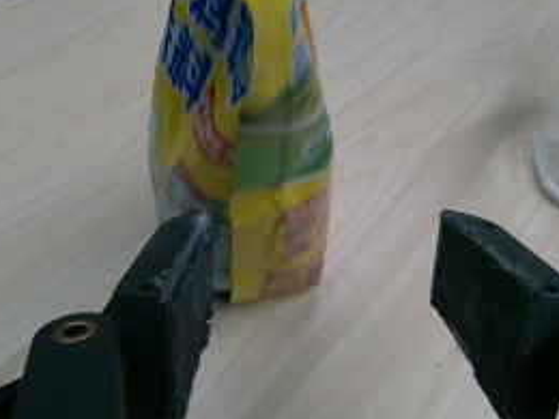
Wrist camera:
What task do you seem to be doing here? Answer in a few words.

Reaching to grasp a yellow bag

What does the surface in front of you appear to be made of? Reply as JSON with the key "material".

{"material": "wood or wood-look laminate"}

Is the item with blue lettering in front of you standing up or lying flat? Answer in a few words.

Standing upright

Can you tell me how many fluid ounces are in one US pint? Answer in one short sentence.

There are 16 US fluid ounces in one US pint.

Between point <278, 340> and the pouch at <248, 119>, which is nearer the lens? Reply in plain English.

The pouch at <248, 119> is the nearer one.

